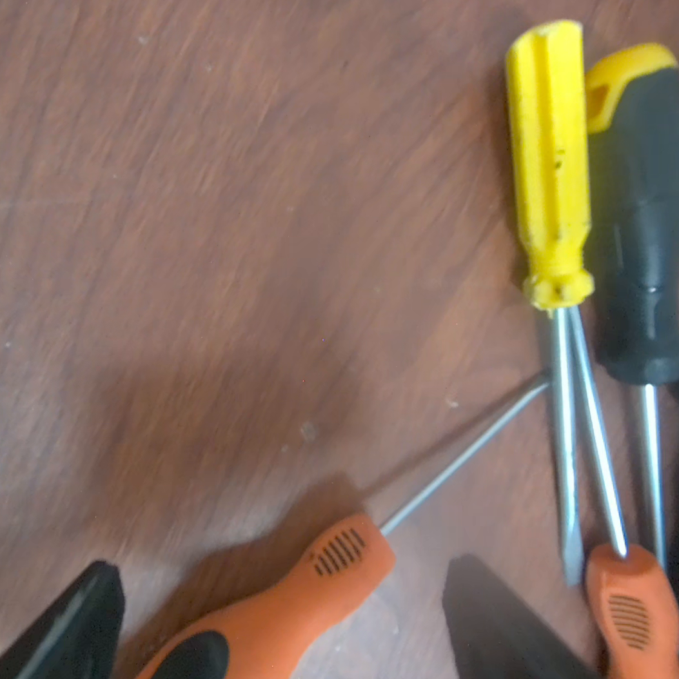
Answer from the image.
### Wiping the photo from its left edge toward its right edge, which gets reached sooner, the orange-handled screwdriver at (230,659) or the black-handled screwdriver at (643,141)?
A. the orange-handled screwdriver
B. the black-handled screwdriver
A

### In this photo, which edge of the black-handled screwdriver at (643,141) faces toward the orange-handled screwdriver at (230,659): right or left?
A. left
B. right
A

